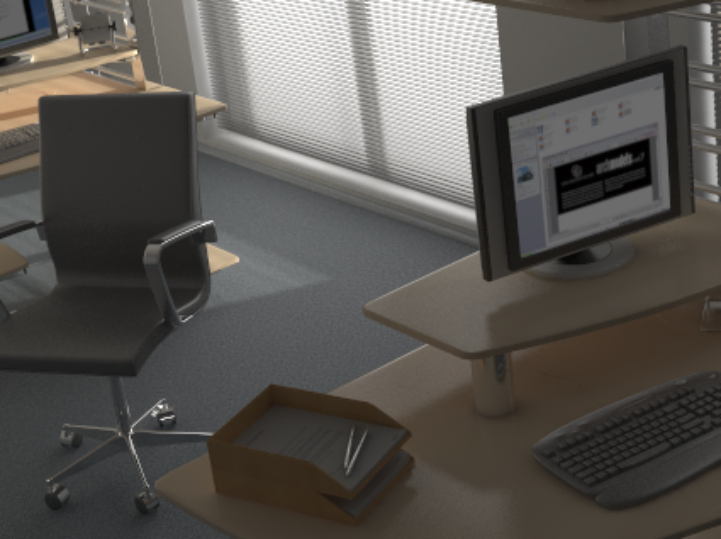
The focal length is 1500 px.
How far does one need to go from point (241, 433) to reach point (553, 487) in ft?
1.96

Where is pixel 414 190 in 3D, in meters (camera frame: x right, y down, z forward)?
(0.21, -0.31, 5.99)

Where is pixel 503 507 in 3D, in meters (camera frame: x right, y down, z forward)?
(0.25, 0.42, 2.73)

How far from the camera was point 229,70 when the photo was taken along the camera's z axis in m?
6.60

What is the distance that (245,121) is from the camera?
667 cm

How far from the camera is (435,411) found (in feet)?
10.0

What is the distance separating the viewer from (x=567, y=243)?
315 centimetres

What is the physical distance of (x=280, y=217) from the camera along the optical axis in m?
6.03

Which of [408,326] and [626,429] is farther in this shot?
[408,326]

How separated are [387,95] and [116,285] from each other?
1793 mm

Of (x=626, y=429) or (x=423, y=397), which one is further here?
(x=423, y=397)

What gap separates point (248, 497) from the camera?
9.29 feet

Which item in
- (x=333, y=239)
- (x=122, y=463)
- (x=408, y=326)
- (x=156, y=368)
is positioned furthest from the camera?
(x=333, y=239)

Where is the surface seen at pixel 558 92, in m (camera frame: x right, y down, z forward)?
(0.39, -0.35, 3.02)

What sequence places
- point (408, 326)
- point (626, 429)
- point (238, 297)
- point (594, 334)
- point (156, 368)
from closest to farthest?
point (626, 429)
point (408, 326)
point (594, 334)
point (156, 368)
point (238, 297)

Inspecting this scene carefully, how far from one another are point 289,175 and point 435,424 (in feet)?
11.4

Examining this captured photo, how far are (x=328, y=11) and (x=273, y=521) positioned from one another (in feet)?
11.4

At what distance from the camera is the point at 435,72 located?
5528mm

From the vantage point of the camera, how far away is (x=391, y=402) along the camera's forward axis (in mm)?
3111

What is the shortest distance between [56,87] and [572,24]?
1946 millimetres

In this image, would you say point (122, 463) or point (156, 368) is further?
point (156, 368)

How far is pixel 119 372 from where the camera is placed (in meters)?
3.88

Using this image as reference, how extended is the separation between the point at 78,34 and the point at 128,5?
21 centimetres
